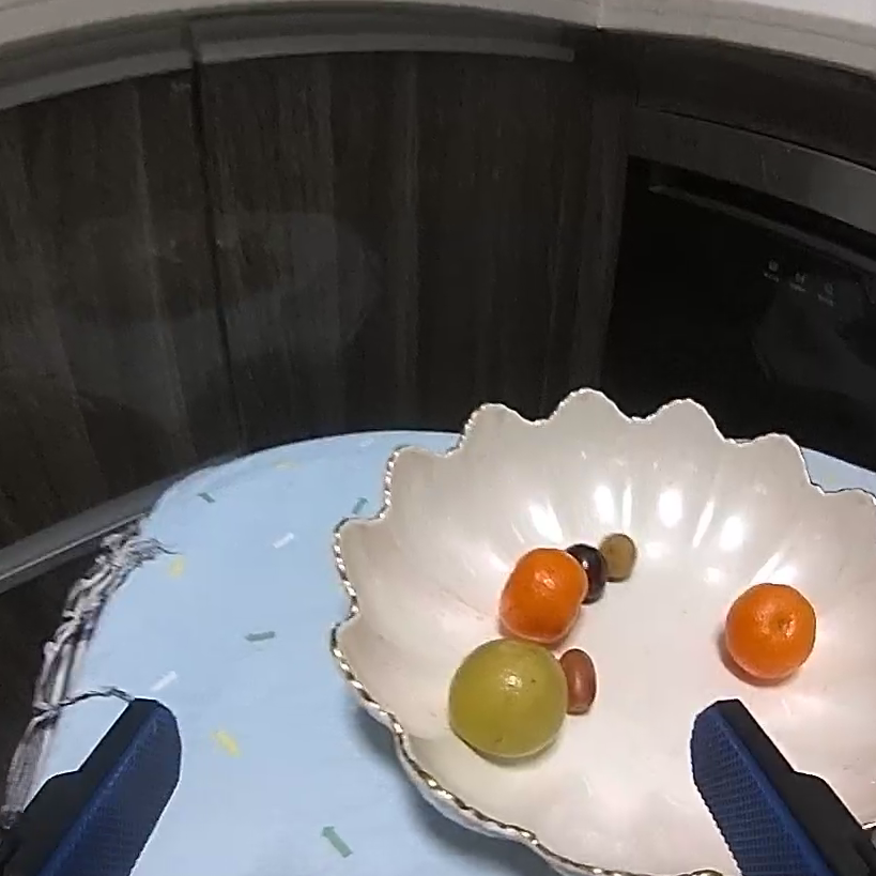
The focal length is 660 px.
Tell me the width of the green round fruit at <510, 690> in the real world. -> The green round fruit at <510, 690>: about 4.6 cm.
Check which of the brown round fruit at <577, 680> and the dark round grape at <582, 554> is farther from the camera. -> The farther one is the dark round grape.
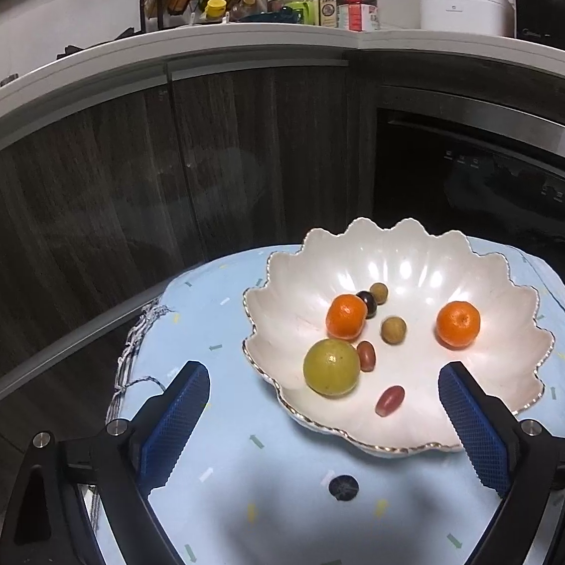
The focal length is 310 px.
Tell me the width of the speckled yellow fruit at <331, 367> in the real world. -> The speckled yellow fruit at <331, 367>: about 4.6 cm.
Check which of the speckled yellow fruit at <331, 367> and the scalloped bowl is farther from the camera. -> The farther one is the scalloped bowl.
